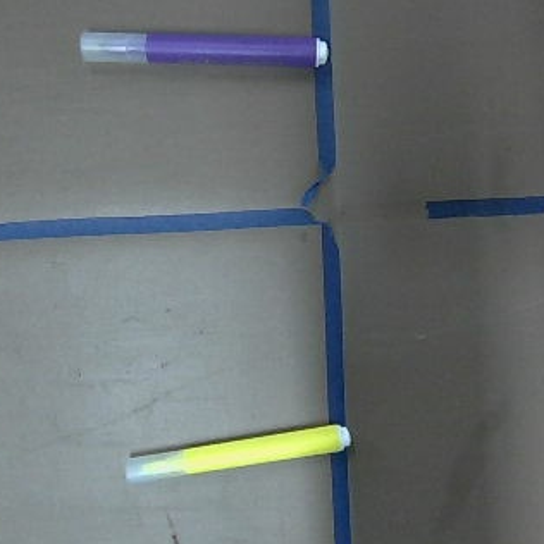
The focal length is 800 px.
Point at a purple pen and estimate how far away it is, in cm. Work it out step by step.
Position in the image: (160, 49)
Edge pixels: (81, 46), (327, 52)
Size in the image = √((327 - 81)² + (52 - 46)²) = 246 px
Actual size ≈ 13.4 cm
Depth = focal length · actual size / size in the image = 800 · 13.4 / 246 = 43.6 cm
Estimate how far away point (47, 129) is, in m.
0.444
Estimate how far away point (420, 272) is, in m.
0.460
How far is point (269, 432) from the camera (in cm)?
47.3
